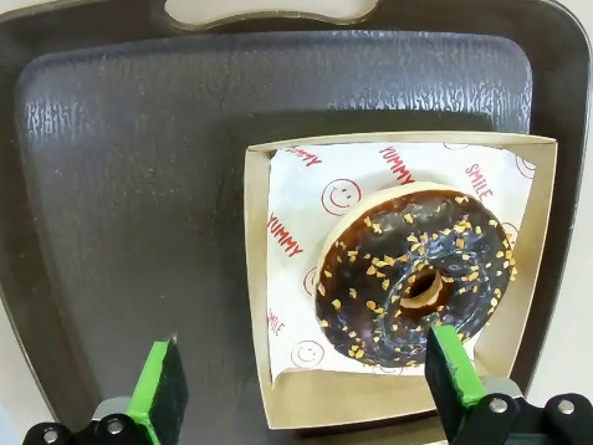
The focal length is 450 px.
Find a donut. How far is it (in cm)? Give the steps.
Pixel: (418, 259)
Opposite edges: (318, 317), (502, 226)
Span in pixels = √((502 − 318)² + (317 − 226)²) = 205 px
Real span ≈ 9.0 cm
Distance from the camera = focal length × real span / span in pixels = 450 × 9.0 / 205 = 19.8 cm
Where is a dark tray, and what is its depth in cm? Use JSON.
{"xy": [108, 117], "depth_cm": 18.6}
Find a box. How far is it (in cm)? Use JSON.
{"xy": [343, 397], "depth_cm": 21.9}
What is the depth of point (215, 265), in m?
0.22
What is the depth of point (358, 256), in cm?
18.1
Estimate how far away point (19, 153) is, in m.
0.18
